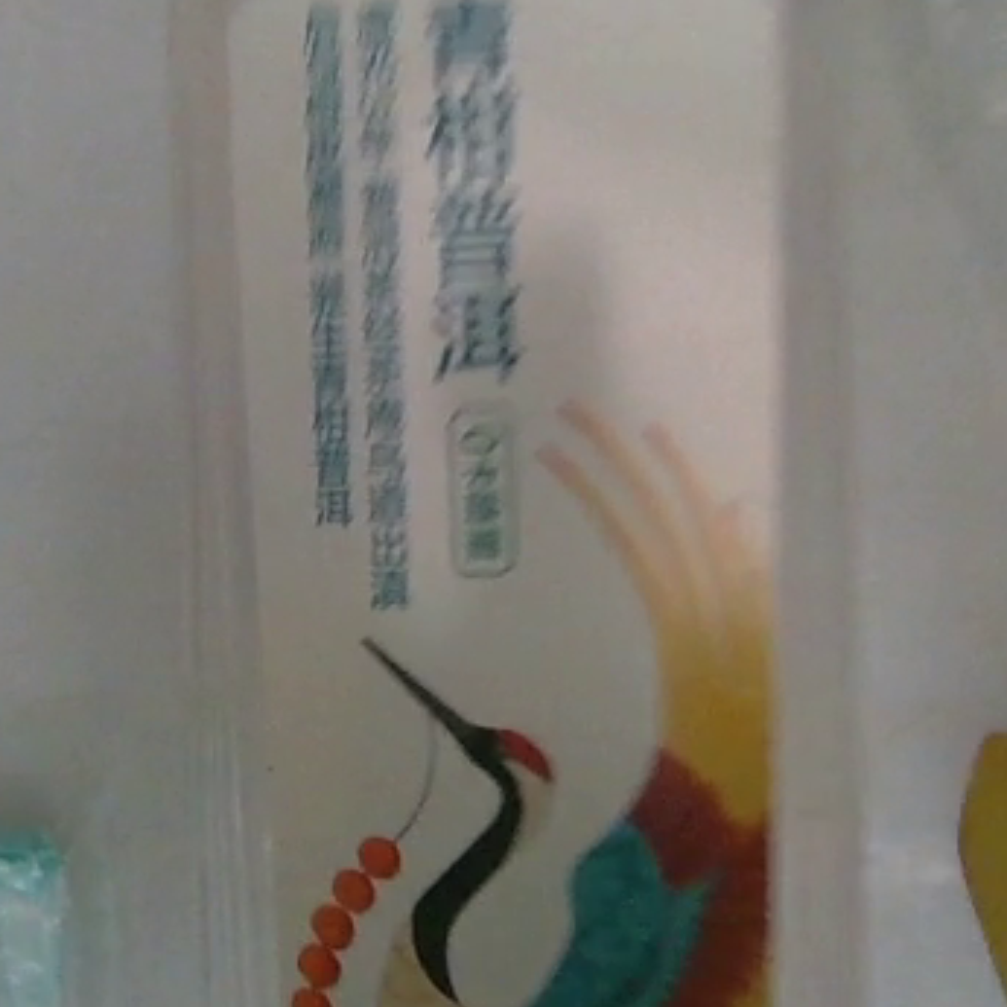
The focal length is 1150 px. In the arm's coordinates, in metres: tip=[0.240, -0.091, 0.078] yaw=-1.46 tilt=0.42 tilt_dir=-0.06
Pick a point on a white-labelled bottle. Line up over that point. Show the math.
White-labelled bottle: pixel (483, 404)
Going straight down, the gripper lands at: (444, 796)
Error right in the picture: about 0.003 m
Error up in the picture: about 0.032 m
Picture right, in the arm's axes = (cos(yaw), sin(yaw)) = (cos(-1.46), sin(-1.46)) = (0.111, -0.994)
Picture up, in the arm's axes = (-sin(yaw), cos(yaw)) = (0.994, 0.111)
Move = error right * picture right + error up * picture up = 0.003 * (0.111, -0.994) + 0.032 * (0.994, 0.111) = (0.032, 0.001) m
Goal = tip + move = (0.240, -0.091) + (0.032, 0.001) = (0.272, -0.090) m
Length of the move = sqrt(0.032^2 + 0.001^2) = 0.032 m
Lined up to begin with (within 0.02 m)? 0.032 >= 0.02, so no
